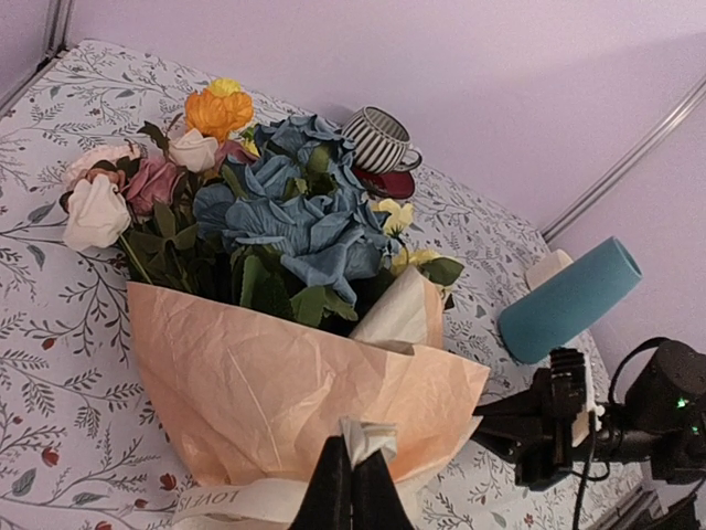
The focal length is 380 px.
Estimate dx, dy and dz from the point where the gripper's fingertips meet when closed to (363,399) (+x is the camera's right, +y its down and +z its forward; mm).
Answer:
(7, 20, 92)

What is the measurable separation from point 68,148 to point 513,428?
0.490 meters

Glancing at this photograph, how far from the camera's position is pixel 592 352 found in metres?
0.690

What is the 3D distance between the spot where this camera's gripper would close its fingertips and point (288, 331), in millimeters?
104

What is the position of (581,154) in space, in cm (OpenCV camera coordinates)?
(55.5, -25.3, 75.8)

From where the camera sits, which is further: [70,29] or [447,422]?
[70,29]

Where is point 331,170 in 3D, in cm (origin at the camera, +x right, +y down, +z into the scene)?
(-1.3, -6.5, 26.7)

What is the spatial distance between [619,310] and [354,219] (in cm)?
83.2

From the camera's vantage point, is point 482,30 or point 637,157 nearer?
point 482,30

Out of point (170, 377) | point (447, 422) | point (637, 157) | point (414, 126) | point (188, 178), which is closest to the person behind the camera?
point (170, 377)

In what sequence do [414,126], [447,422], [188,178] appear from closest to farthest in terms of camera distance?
[447,422]
[188,178]
[414,126]

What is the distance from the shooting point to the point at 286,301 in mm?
213

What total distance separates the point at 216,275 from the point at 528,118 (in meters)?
0.694

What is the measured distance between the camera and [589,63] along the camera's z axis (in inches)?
22.40

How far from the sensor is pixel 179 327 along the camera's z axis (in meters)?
0.198

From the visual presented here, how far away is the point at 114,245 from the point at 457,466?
0.386 meters

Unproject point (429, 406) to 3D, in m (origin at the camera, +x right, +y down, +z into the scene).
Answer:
(0.049, 0.090, 0.216)

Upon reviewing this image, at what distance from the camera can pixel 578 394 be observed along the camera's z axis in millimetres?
206

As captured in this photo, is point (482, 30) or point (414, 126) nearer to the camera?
point (482, 30)

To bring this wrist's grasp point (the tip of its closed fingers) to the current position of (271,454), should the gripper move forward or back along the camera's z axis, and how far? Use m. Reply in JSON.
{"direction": "forward", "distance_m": 0.081}

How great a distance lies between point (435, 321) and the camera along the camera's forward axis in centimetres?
25.6

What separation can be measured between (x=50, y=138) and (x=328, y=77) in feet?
1.404

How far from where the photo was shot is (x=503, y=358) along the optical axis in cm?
48.9

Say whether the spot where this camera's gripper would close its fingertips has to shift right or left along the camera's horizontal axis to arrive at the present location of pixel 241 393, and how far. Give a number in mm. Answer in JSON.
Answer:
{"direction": "left", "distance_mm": 57}

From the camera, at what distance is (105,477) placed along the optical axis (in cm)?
17.7

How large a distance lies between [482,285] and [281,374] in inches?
18.18

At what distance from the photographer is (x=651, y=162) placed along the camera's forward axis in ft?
2.383
